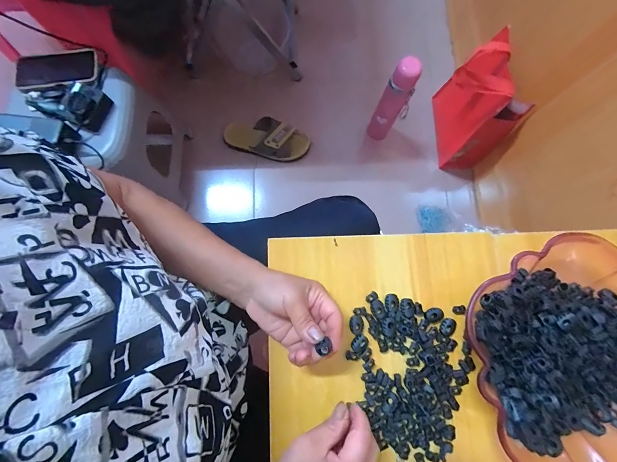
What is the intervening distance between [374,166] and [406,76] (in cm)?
28.6

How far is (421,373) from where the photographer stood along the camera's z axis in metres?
0.351

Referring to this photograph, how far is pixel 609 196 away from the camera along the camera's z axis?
53.0 cm

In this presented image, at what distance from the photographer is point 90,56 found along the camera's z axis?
0.647 m

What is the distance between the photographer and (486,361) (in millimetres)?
307

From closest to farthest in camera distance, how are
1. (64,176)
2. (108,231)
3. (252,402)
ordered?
(64,176)
(108,231)
(252,402)

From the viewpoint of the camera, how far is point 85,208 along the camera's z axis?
225 mm

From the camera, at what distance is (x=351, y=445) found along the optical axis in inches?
10.43

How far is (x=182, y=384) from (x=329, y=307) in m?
0.159

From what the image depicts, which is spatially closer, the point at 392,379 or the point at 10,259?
the point at 10,259

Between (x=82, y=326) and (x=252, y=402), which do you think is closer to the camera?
(x=82, y=326)

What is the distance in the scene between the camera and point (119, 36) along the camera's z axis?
0.707 meters

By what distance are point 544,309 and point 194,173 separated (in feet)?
2.850

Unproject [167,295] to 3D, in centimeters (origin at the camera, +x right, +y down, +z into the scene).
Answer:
(-11.4, 5.2, 24.1)

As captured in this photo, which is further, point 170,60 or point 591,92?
point 170,60

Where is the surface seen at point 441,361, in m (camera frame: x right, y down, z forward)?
(0.160, 0.157, 0.357)

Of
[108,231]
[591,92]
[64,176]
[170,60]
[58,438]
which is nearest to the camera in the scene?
[58,438]

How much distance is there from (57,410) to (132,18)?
2.595ft

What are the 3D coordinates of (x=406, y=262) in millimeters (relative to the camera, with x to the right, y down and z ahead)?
(125, 40, 381)

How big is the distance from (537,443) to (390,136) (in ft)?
2.695

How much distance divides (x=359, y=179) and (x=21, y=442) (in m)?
0.884

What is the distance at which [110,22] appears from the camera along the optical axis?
2.164ft

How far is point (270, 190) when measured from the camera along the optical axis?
0.945 m
